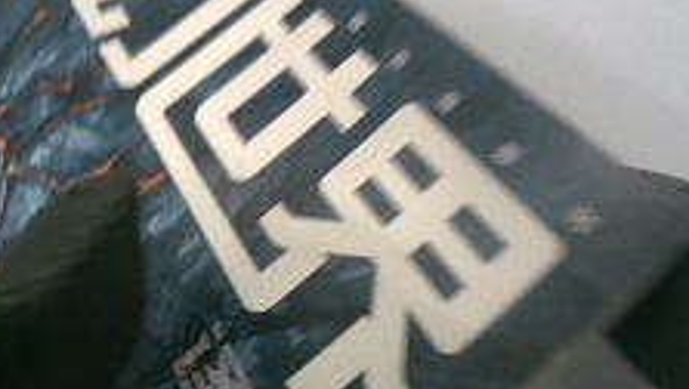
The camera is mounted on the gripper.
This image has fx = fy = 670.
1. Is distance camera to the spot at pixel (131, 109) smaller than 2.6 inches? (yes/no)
no
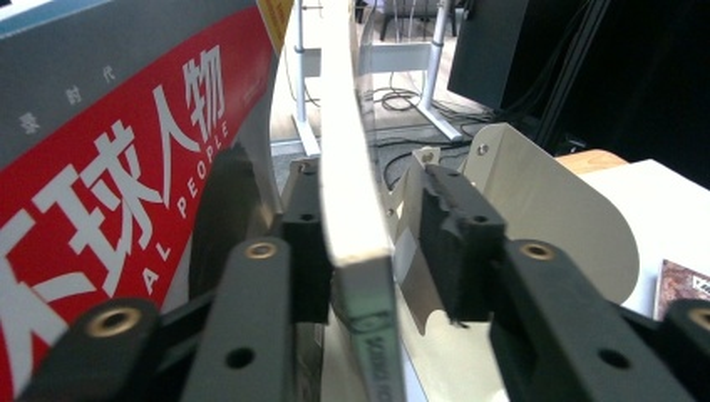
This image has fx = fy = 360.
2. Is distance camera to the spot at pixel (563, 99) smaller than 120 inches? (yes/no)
yes
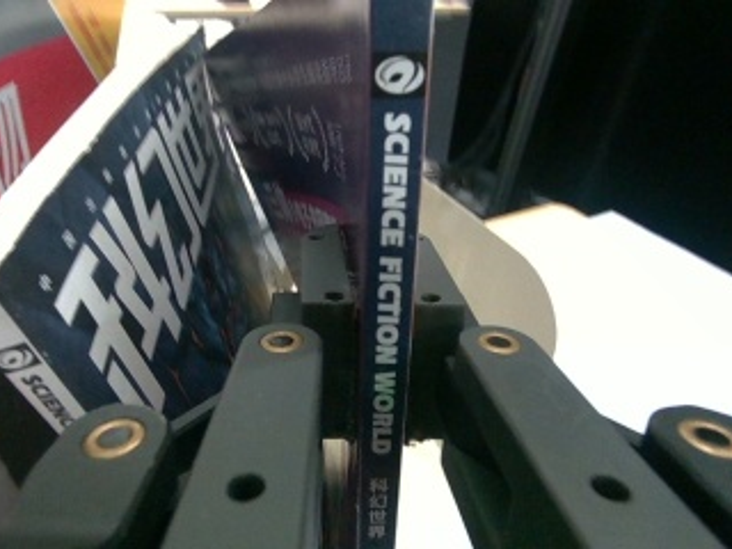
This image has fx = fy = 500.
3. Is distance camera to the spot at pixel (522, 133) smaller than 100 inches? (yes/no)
yes
